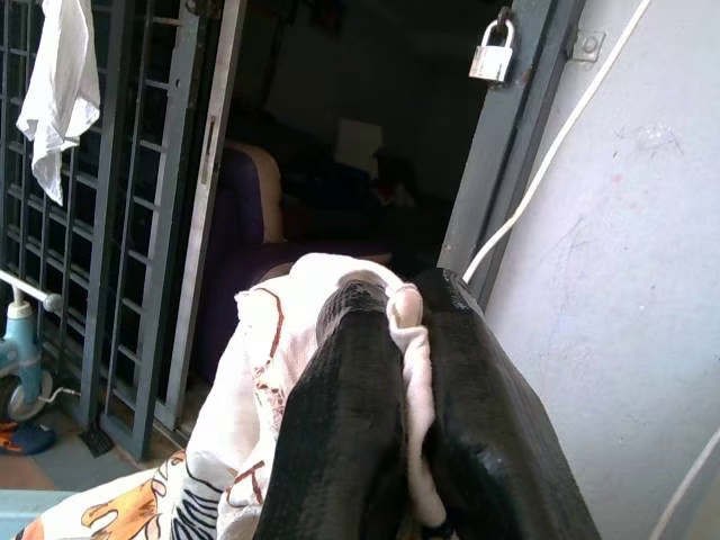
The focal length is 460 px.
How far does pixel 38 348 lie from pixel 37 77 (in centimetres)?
64.5

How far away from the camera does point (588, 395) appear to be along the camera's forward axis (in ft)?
2.096

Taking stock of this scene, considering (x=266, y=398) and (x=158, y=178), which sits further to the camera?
(x=158, y=178)

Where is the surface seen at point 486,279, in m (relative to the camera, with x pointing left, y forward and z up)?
(-0.179, 0.662, -0.022)

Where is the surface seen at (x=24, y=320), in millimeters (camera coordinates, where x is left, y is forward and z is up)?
(810, 1091, -133)

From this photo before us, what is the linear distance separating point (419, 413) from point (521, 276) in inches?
25.49

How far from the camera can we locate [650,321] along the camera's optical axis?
591 mm

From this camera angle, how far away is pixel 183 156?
1005 mm

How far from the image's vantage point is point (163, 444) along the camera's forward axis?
119.3 centimetres

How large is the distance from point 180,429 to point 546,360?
1.027 metres

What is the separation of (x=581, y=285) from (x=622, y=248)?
7.1 centimetres

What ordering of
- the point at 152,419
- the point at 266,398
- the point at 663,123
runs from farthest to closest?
the point at 152,419
the point at 663,123
the point at 266,398

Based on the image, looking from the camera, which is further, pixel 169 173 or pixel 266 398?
pixel 169 173

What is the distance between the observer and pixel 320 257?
96 mm

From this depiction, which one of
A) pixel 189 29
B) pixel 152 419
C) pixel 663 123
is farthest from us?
pixel 152 419

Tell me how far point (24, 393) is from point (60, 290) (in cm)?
26.7

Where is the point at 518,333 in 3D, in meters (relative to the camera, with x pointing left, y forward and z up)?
(-0.231, 0.680, -0.102)

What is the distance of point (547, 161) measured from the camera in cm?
43.2

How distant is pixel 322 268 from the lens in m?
0.092

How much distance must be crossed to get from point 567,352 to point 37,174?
1254 millimetres

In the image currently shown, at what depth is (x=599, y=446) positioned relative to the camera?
638 mm

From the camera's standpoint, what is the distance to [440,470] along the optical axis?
59 millimetres

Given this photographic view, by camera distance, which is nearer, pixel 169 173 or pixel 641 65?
pixel 641 65
